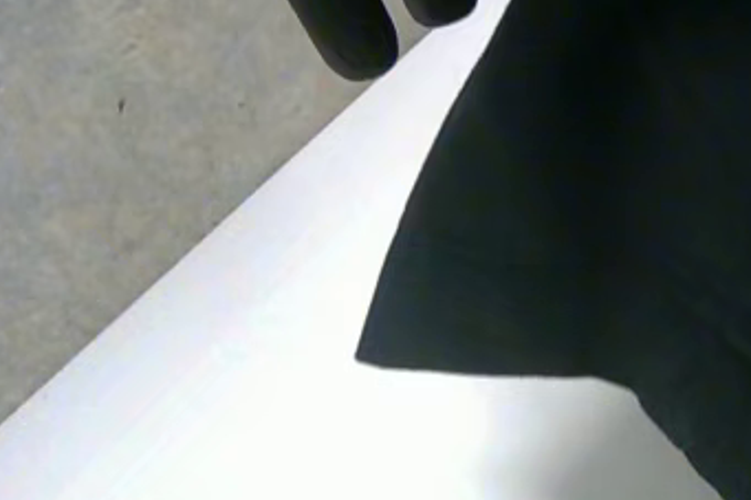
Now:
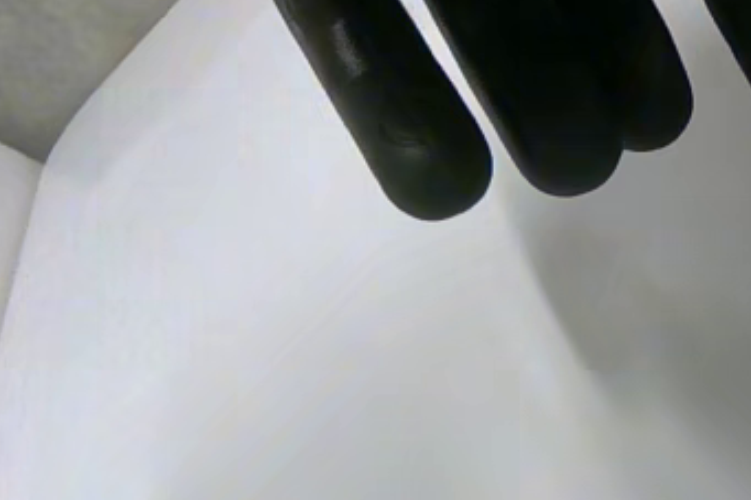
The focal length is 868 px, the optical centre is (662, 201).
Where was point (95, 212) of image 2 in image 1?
out of view
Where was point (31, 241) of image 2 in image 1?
out of view
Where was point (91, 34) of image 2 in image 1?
out of view
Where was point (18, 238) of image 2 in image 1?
out of view
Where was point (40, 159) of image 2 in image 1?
out of view
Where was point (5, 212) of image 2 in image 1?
out of view
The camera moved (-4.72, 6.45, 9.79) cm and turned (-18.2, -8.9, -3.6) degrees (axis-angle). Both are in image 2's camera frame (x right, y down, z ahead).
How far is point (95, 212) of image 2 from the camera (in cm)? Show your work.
In image 1: out of view, so can't triangulate
Estimated depth ≈ 42.9 cm
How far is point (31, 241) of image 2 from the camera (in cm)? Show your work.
In image 1: out of view, so can't triangulate
Estimated depth ≈ 48.4 cm
